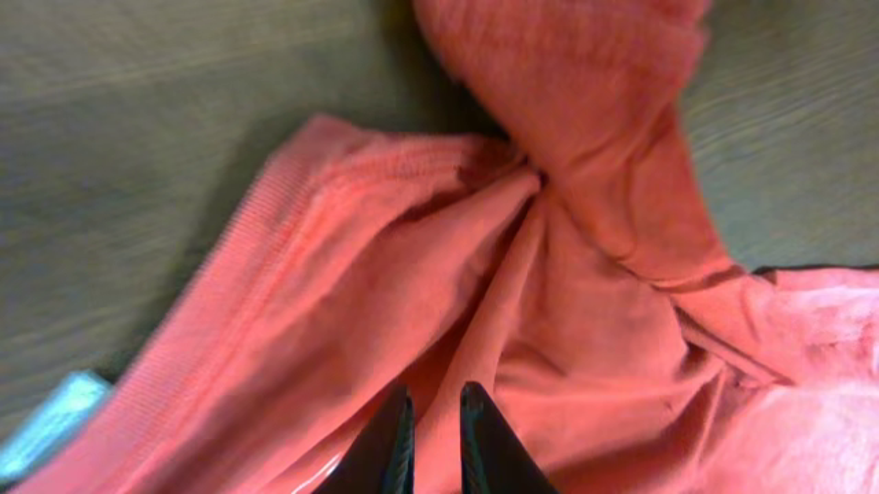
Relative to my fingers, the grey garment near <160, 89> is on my left.
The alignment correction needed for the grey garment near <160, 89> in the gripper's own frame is 9.1cm to the left and 5.5cm up.
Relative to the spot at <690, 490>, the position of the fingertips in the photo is higher.
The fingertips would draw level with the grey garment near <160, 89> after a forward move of 8.1cm.
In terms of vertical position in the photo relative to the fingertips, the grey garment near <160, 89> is further up.
